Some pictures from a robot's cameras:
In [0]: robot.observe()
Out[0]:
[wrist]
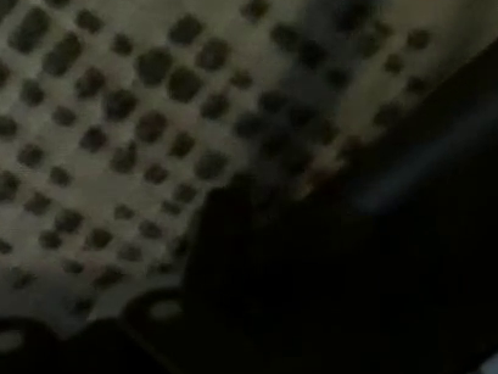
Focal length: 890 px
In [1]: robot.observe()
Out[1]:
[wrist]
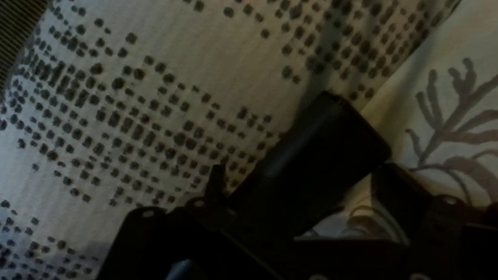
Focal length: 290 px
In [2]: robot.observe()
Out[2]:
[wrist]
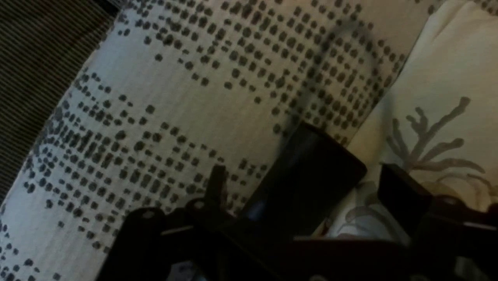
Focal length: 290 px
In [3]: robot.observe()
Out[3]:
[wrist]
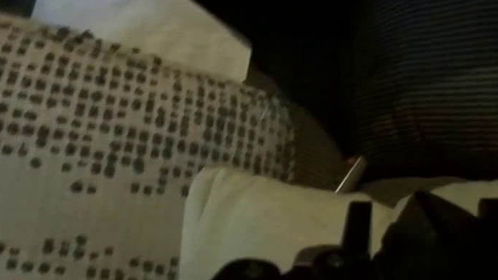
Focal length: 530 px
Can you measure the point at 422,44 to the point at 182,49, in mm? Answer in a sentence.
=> The estimated distance from the point at 182,49 to the point at 422,44 is 200 millimeters.
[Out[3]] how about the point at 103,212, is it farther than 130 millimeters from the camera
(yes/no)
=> yes
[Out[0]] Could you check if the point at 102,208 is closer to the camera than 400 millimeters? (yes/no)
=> yes
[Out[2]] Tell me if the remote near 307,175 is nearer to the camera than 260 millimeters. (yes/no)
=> yes
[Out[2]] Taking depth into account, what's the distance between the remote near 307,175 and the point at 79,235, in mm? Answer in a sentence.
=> The 3D distance between the remote near 307,175 and the point at 79,235 comes to 145 millimeters.
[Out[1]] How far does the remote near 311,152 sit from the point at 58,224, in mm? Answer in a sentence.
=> Measured in 3D, the distance from the point at 58,224 to the remote near 311,152 is 149 millimeters.
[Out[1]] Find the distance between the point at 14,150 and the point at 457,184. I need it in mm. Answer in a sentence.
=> From the point at 14,150 to the point at 457,184 it is 228 millimeters.
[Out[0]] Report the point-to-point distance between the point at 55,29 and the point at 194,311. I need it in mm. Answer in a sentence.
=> The point at 194,311 lies at a distance from the point at 55,29 of about 64 millimeters.
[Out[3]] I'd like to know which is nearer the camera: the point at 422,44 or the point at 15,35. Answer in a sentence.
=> Comparing the point at 422,44 and the point at 15,35, the smaller distance from the camera belongs to the point at 15,35.
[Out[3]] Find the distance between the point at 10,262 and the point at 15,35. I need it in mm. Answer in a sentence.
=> Taking depth into account, the point at 10,262 and the point at 15,35 are 121 millimeters apart.
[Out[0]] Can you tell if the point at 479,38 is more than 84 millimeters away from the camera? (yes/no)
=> yes
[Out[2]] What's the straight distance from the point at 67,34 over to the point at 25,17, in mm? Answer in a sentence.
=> The segment joining the point at 67,34 and the point at 25,17 has a length of 45 millimeters.
